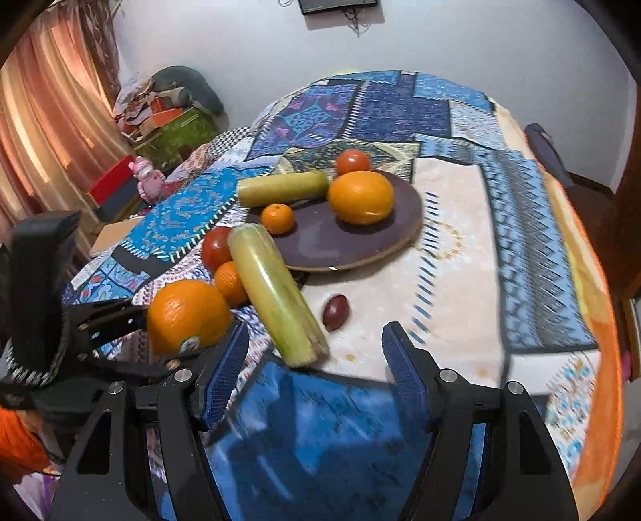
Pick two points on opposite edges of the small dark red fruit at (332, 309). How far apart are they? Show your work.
True size ~ 2.0 cm
Endpoints: (325, 303), (345, 322)
Apparent size = sqrt((345 - 325)**2 + (322 - 303)**2) = 28 px
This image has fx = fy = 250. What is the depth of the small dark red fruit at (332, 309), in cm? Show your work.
Distance from the camera = focal length * true size / apparent size = 250 * 2.0 / 28 = 17.9 cm
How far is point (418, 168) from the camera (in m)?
0.29
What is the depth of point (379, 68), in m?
1.00
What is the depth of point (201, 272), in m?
0.25
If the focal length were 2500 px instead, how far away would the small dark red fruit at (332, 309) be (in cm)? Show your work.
Distance from the camera = focal length * true size / apparent size = 2500 * 2.0 / 28 = 178.6 cm
